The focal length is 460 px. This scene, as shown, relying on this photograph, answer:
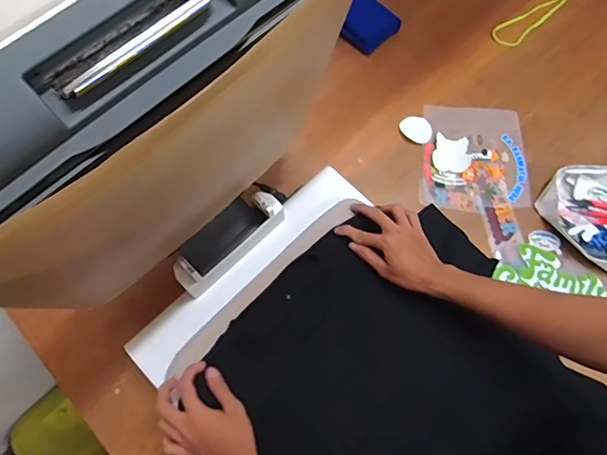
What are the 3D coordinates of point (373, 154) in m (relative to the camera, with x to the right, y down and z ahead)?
(0.133, -0.139, 0.867)

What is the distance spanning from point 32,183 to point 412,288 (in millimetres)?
480

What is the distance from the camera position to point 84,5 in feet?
0.912

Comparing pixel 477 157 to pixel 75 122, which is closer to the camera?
pixel 75 122

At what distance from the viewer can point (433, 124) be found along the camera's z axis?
885mm

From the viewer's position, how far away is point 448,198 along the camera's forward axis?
0.829 metres

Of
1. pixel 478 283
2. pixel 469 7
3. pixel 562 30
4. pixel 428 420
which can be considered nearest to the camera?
pixel 478 283

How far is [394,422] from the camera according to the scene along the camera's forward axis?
0.720m

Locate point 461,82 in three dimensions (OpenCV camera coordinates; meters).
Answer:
(0.322, -0.296, 0.928)

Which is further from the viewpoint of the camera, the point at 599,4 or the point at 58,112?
the point at 599,4

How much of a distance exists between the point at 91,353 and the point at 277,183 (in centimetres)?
40.8

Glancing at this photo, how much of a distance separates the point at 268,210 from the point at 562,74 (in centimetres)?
69.4

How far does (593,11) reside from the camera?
3.243 ft

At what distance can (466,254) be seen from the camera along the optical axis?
80.2cm

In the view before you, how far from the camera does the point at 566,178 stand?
82.9cm

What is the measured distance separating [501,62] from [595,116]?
21.2cm

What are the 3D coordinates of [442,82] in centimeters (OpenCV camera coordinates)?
(28.5, -29.6, 92.8)

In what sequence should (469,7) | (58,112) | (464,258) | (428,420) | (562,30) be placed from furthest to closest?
(469,7) → (562,30) → (464,258) → (428,420) → (58,112)

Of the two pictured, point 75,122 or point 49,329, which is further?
point 49,329

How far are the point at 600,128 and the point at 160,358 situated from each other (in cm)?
90.2

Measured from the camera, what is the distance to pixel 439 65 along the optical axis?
0.939 metres

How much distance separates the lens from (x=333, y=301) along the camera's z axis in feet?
2.237

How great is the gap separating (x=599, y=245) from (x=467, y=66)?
43.1 cm
